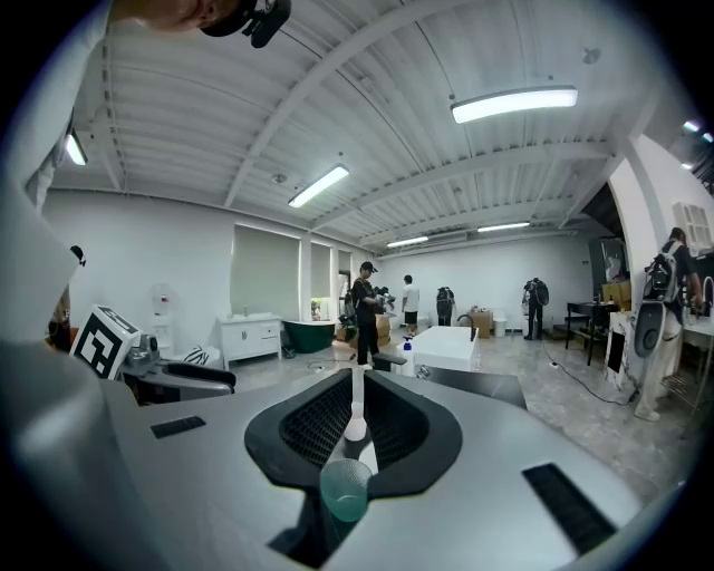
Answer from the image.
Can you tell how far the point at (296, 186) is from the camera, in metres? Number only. 2.41
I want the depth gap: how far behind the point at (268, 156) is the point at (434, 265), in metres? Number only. 2.68
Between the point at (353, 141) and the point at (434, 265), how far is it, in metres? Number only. 3.67
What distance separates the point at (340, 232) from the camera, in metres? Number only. 4.39
